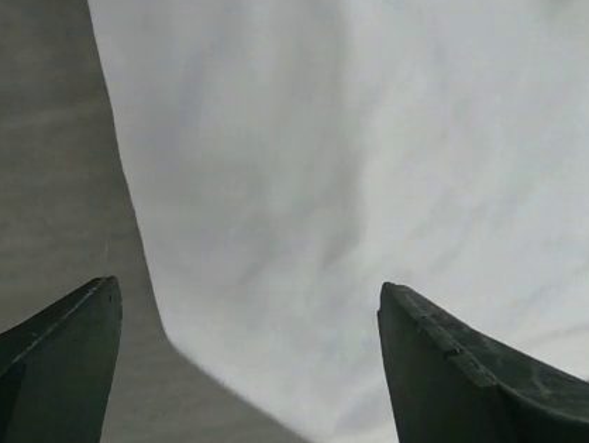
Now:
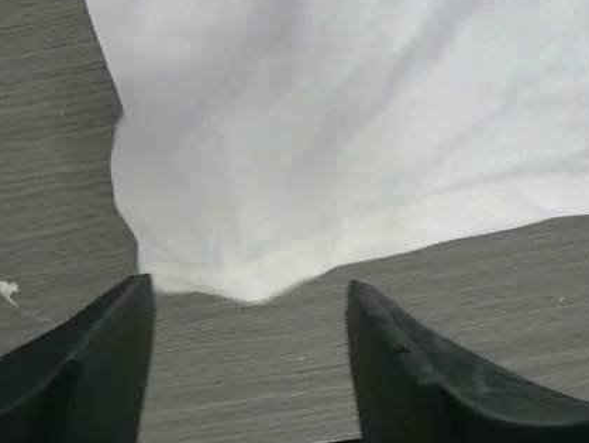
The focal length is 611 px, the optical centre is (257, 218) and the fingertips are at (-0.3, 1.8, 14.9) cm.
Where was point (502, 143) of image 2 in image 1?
[582, 297]
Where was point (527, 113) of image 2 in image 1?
out of view
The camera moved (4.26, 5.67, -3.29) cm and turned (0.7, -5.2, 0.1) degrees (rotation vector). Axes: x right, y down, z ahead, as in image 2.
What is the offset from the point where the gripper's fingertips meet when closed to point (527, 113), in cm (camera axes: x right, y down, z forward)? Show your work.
In image 1: out of view, so can't triangulate
Estimated depth ≈ 23.4 cm
Right of the camera = (x − centre x) × depth / focal length = (527 − 257) × 23.4 / 611 = 10.3 cm
Down from the camera = (y − centre y) × depth / focal length = (113 − 218) × 23.4 / 611 = -4.0 cm
From the fingertips = (right, down, depth) − fingertips = (10.3, -4.0, 23.4) − (-0.3, 1.8, 14.9) = (10.6, -5.8, 8.5) cm
Between the fingers? no
